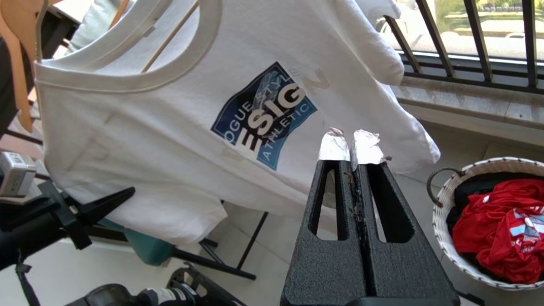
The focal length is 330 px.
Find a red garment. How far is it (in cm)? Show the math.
Pixel: (507, 229)
Edges: (490, 270), (543, 180)
Size in pixels = √((543 − 490)² + (270 − 180)²) = 104 px
Actual size ≈ 27.7 cm
Distance = focal length × actual size ÷ size in pixels = 330 × 27.7 ÷ 104 = 87.9 cm
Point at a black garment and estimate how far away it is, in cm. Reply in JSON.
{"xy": [480, 183], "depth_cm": 99.1}
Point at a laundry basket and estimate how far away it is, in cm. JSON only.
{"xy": [507, 163], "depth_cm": 91.7}
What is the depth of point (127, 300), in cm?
51.7
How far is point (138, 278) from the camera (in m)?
1.684
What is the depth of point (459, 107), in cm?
114.9
